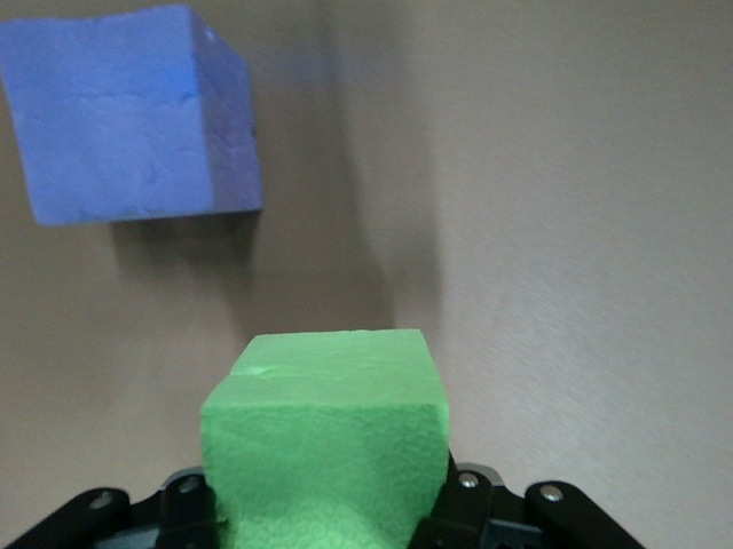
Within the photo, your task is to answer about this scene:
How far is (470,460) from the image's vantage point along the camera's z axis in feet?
0.679

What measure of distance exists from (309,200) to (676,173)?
15.0 centimetres

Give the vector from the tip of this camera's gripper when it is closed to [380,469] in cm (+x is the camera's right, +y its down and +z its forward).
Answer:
(1.4, -1.3, -5.8)

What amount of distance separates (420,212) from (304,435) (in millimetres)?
113

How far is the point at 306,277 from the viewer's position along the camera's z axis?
7.85 inches

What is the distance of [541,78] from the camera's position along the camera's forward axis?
0.570 ft

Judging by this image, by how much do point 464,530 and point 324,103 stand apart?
0.529 feet

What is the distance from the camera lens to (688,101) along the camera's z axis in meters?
0.170

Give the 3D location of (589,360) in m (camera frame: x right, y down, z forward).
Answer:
(0.096, 0.037, 0.193)

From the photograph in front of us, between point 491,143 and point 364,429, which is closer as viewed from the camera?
point 364,429

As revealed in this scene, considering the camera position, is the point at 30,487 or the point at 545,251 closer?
the point at 545,251

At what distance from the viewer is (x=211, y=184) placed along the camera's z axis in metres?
0.138

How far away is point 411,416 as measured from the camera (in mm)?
104

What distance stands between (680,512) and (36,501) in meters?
0.326

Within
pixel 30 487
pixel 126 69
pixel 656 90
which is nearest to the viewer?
pixel 126 69

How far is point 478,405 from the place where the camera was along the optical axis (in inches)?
7.95

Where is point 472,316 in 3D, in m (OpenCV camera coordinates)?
(0.045, 0.018, 0.195)

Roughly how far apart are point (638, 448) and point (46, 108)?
0.264 metres

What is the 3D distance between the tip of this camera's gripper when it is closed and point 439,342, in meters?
0.062

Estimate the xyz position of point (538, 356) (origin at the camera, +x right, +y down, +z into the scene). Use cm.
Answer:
(7.5, 3.5, 19.5)

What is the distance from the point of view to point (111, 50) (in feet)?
0.429

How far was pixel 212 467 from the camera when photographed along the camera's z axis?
0.348ft

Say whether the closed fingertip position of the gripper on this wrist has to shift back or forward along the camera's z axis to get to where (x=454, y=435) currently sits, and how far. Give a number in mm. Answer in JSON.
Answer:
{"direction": "forward", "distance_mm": 42}

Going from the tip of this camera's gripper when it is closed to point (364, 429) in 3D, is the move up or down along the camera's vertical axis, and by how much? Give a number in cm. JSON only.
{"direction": "up", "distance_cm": 2.4}

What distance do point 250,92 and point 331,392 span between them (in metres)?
0.136

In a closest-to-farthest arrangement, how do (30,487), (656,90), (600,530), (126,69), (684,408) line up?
(600,530)
(126,69)
(656,90)
(684,408)
(30,487)

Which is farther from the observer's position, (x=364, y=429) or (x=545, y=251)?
(x=545, y=251)
